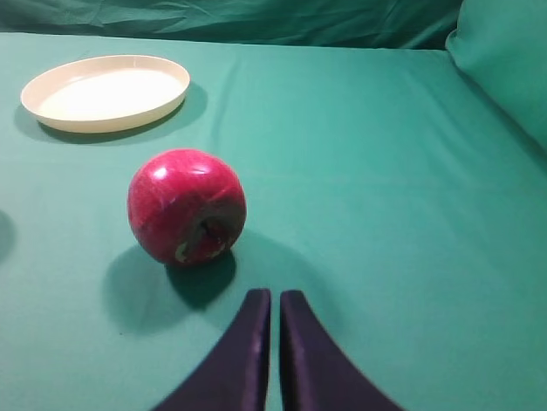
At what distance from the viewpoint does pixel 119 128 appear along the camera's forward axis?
0.456 m

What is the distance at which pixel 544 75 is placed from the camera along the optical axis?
1.333ft

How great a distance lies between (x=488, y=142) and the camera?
0.444 m

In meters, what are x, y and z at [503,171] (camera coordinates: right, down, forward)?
(0.214, -0.032, 0.404)

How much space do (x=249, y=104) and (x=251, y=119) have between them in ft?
0.123

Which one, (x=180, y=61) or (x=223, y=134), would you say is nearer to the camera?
(x=223, y=134)

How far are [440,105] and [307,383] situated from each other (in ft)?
1.637

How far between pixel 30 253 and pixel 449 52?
0.599 m

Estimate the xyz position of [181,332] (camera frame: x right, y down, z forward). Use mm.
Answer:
(-58, 79, 270)

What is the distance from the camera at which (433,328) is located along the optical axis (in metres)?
0.272

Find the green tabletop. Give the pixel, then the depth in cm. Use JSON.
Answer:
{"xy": [386, 172], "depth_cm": 40.4}

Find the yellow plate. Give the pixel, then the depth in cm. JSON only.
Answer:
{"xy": [105, 92], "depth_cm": 53.2}

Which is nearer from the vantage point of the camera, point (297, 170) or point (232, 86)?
point (297, 170)

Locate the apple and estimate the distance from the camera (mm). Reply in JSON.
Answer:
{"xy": [187, 206], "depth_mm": 261}

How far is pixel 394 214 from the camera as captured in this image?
0.357 meters

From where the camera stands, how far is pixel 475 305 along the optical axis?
0.286m

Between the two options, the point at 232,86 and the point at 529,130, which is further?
the point at 232,86

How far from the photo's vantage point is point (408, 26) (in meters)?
0.675

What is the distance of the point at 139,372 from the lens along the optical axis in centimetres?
25.0

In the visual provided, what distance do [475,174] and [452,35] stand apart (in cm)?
34.9
